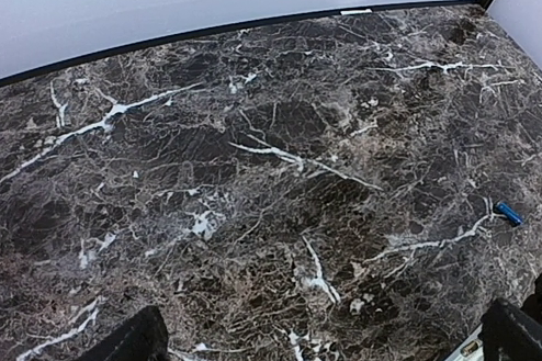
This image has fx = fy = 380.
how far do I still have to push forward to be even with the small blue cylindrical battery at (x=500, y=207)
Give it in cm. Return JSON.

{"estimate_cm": 28.9}

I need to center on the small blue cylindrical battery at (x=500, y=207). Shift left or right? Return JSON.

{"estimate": "right"}

